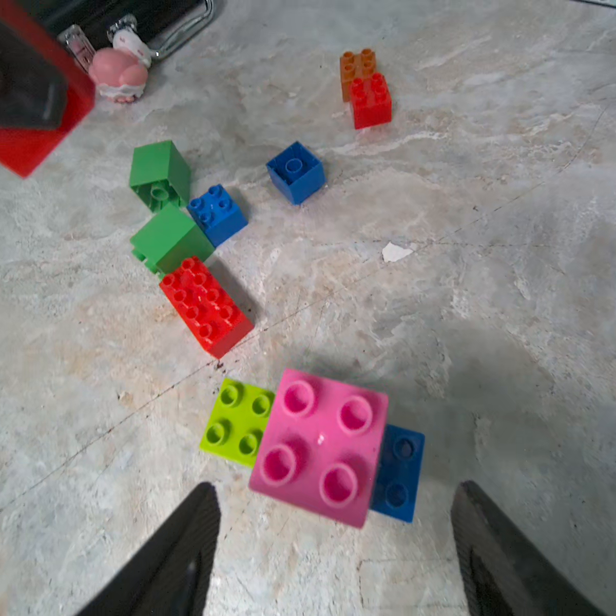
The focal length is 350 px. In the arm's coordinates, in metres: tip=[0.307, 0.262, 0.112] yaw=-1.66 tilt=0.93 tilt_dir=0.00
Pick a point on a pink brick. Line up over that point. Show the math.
Pink brick: pixel (322, 443)
Spot straight below the gripper: (332, 501)
Error right in the picture ≈ -0.002 m
Error up in the picture ≈ 0.015 m
Picture right, in the arm's axes = (cos(yaw), sin(yaw)) = (cos(-1.66), sin(-1.66)) = (-0.089, -0.996)
Picture up, in the arm's axes = (-sin(yaw), cos(yaw)) = (0.996, -0.089)
Move = error right × picture right + error up × picture up = -0.002 × (-0.089, -0.996) + 0.015 × (0.996, -0.089) = (0.015, 0.001) m
Goal = tip + move = (0.307, 0.262) + (0.015, 0.001) = (0.322, 0.263) m
Length of the move = √(0.015² + 0.001²) = 0.015 m
Lined up before the move (within 0.02 m)? 0.015 < 0.02, so yes
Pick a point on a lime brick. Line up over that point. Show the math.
Lime brick: pixel (237, 421)
Spot straight below the gripper: (332, 501)
Error right in the picture ≈ -0.050 m
Error up in the picture ≈ 0.030 m
Picture right, in the arm's axes = (cos(yaw), sin(yaw)) = (cos(-1.66), sin(-1.66)) = (-0.089, -0.996)
Picture up, in the arm's axes = (-sin(yaw), cos(yaw)) = (0.996, -0.089)
Move = error right × picture right + error up × picture up = -0.050 × (-0.089, -0.996) + 0.030 × (0.996, -0.089) = (0.034, 0.047) m
Goal = tip + move = (0.307, 0.262) + (0.034, 0.047) = (0.341, 0.309) m
Length of the move = √(0.034² + 0.047²) = 0.058 m
Lined up before the move (within 0.02 m)? 0.058 ≥ 0.02, so no
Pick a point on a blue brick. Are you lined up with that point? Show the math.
Blue brick: pixel (399, 475)
Spot straight below the gripper: (332, 501)
Error right in the picture ≈ 0.023 m
Error up in the picture ≈ 0.009 m
Picture right, in the arm's axes = (cos(yaw), sin(yaw)) = (cos(-1.66), sin(-1.66)) = (-0.089, -0.996)
Picture up, in the arm's axes = (-sin(yaw), cos(yaw)) = (0.996, -0.089)
Move = error right × picture right + error up × picture up = 0.023 × (-0.089, -0.996) + 0.009 × (0.996, -0.089) = (0.007, -0.024) m
Goal = tip + move = (0.307, 0.262) + (0.007, -0.024) = (0.314, 0.238) m
Length of the move = √(0.007² + (-0.024)²) = 0.025 m
Lined up (within 0.02 m)? 0.025 ≥ 0.02, so no
